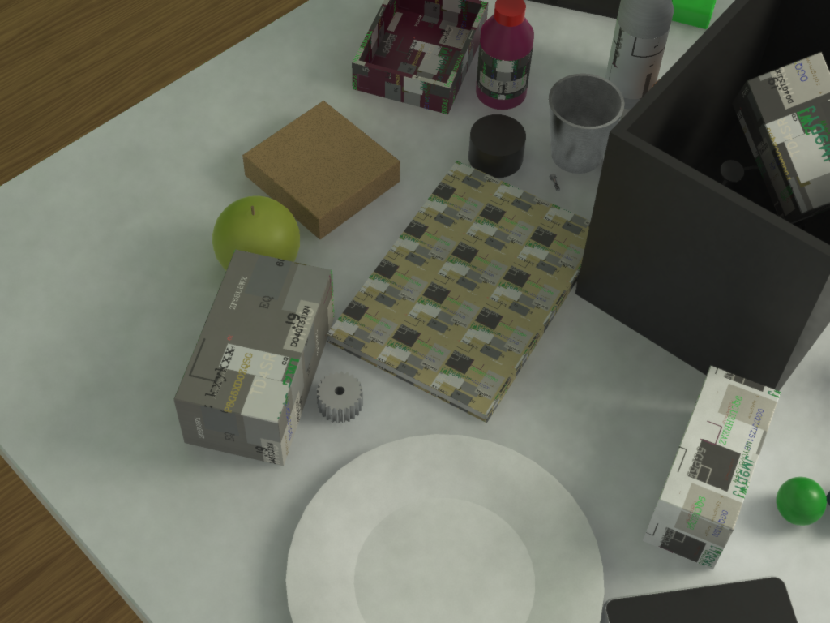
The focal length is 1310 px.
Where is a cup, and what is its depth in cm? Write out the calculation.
Pixel: (583, 109)
Edges: (586, 74), (586, 172)
Apparent size = 172 - 74 = 98 px
Real size ≈ 9.5 cm
Depth = focal length × real size / apparent size = 1310 × 9.5 / 98 = 127.0 cm
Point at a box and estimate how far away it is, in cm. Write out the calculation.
Pixel: (256, 358)
Edges: (222, 451), (287, 260)
Apparent size = √((287 - 222)² + (451 - 260)²) = 202 px
Real size ≈ 17.2 cm
Depth = focal length × real size / apparent size = 1310 × 17.2 / 202 = 111.5 cm
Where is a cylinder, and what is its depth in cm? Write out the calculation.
Pixel: (497, 145)
Edges: (493, 176), (500, 114)
Apparent size = √((500 - 493)² + (176 - 114)²) = 62 px
Real size ≈ 6.3 cm
Depth = focal length × real size / apparent size = 1310 × 6.3 / 62 = 133.1 cm
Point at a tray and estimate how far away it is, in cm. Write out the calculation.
Pixel: (419, 51)
Edges: (368, 32), (471, 59)
Apparent size = √((471 - 368)² + (59 - 32)²) = 106 px
Real size ≈ 11.0 cm
Depth = focal length × real size / apparent size = 1310 × 11.0 / 106 = 135.9 cm
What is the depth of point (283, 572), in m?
1.050
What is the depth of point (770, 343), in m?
1.078
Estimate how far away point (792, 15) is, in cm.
121.6
